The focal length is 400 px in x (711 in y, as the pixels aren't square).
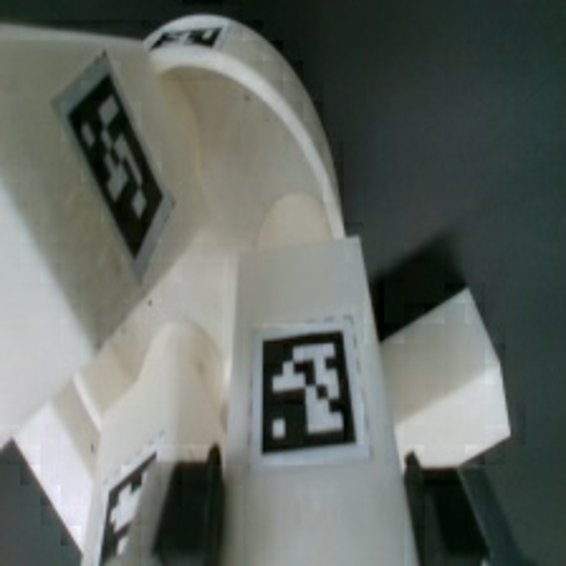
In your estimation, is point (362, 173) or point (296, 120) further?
point (362, 173)

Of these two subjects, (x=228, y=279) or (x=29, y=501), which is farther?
(x=29, y=501)

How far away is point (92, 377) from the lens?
0.16 m

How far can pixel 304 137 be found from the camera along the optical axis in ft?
0.41

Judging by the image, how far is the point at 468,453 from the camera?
0.15 m

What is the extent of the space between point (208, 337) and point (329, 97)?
74mm

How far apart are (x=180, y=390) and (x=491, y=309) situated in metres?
0.13

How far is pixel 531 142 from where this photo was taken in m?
0.15

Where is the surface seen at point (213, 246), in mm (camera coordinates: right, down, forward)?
(-29, -7, 159)

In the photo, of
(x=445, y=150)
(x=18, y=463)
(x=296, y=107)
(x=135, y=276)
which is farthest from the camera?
(x=18, y=463)

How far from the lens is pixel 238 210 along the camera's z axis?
156 mm

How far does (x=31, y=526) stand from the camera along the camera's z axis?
21.1 cm

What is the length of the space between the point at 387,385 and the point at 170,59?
0.11m

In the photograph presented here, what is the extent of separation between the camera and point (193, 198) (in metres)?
0.14

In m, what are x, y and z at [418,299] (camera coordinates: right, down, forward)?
(0.056, 0.005, 0.171)

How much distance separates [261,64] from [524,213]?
11.0 centimetres

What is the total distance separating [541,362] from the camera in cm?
18.0

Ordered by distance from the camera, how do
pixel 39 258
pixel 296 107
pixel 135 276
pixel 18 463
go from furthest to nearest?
pixel 18 463 → pixel 296 107 → pixel 135 276 → pixel 39 258

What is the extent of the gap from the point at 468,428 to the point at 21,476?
0.685 ft

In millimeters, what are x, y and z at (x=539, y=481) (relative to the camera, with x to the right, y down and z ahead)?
(126, 57, 200)

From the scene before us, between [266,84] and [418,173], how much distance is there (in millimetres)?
66

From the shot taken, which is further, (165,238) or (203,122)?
(203,122)

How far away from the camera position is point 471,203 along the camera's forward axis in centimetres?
15.8
